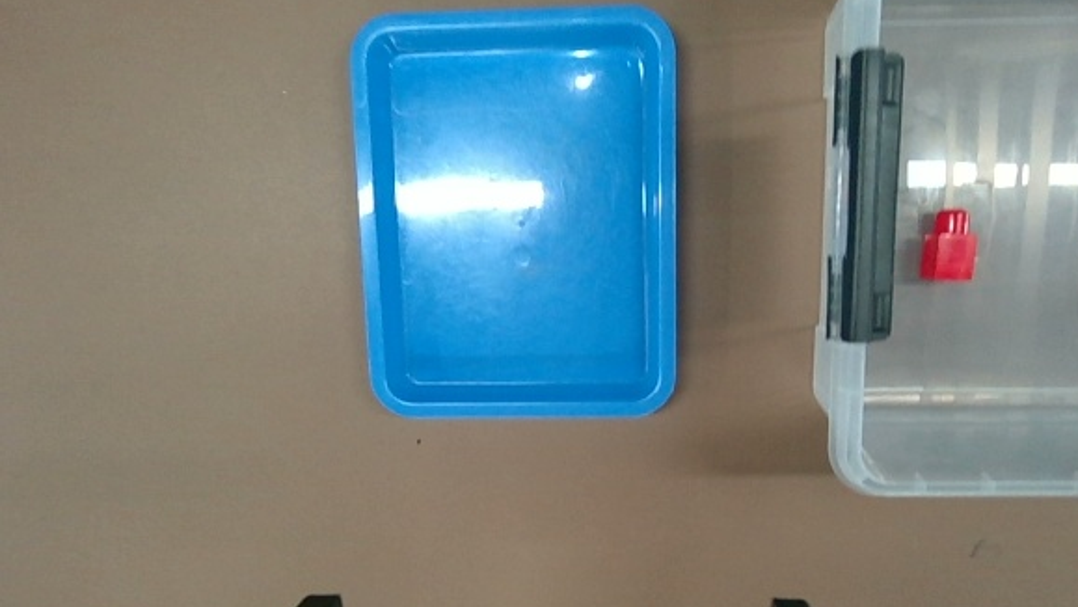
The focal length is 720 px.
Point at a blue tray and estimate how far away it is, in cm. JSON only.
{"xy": [514, 129], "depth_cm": 61.1}
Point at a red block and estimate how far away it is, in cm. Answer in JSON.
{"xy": [950, 250], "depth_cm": 57.8}
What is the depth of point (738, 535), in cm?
66.2
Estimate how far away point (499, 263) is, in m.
0.63
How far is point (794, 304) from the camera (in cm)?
62.8
